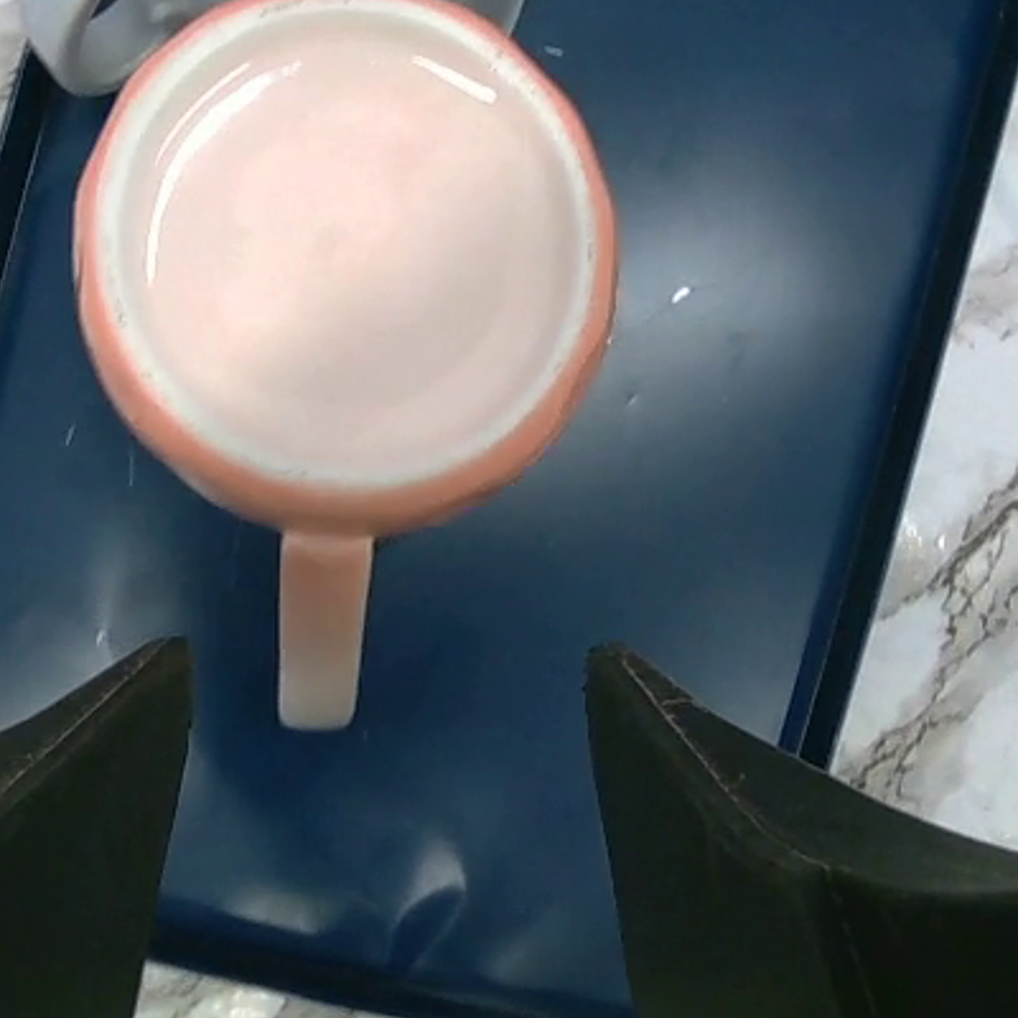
From the image, the width of the mug at x=347, y=232 is estimated at 78 millimeters.
From the mug at x=347, y=232 to the tray at x=787, y=82 it is 148 millimeters.
